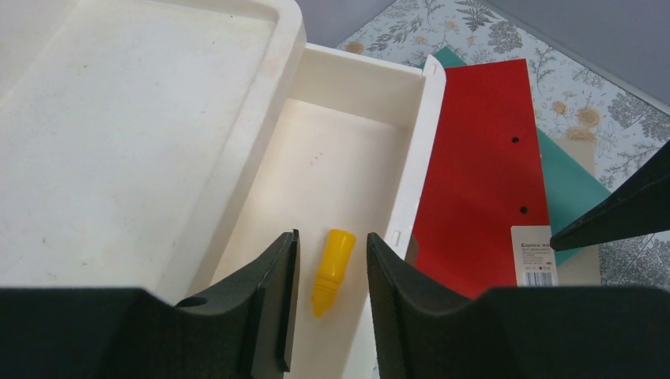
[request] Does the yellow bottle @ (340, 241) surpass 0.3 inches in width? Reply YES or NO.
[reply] YES
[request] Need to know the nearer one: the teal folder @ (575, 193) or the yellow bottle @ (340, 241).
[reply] the yellow bottle
